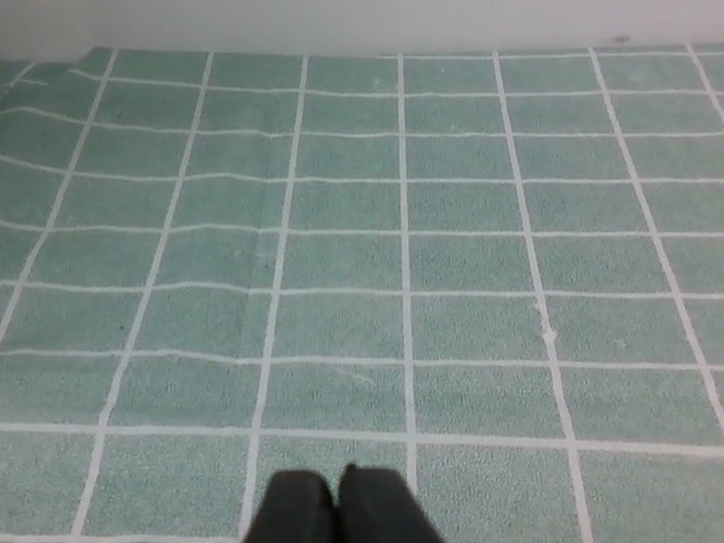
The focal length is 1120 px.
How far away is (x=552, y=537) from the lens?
0.32 m

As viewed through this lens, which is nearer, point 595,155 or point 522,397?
point 522,397

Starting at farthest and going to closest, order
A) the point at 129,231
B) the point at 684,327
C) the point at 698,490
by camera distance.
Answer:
the point at 129,231 > the point at 684,327 > the point at 698,490

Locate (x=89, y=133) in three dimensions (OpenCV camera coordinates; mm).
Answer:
(-127, -64, 517)

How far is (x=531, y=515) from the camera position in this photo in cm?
32.3

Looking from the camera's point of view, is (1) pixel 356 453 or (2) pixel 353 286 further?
(2) pixel 353 286

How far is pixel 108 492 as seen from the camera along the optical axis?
333 mm

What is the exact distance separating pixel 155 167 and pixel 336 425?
7.28 inches

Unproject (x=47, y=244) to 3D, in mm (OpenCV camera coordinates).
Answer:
(-125, -11, 440)

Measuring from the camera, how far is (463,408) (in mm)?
358

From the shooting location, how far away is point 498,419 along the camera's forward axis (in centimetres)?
35.3

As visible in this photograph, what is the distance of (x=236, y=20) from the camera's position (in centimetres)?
58.2

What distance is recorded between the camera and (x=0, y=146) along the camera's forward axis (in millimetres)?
508

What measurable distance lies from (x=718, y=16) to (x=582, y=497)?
0.33 m

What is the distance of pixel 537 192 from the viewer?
0.46 m

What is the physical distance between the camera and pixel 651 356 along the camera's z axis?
37.6cm

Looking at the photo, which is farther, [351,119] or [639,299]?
[351,119]

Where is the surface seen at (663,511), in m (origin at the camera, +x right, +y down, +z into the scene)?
(0.085, 0.067, 0.323)

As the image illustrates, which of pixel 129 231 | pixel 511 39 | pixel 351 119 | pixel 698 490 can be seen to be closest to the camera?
pixel 698 490

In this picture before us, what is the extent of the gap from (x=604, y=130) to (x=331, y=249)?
14.6cm

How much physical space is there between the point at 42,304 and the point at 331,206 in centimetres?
12.2

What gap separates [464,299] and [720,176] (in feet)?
0.44
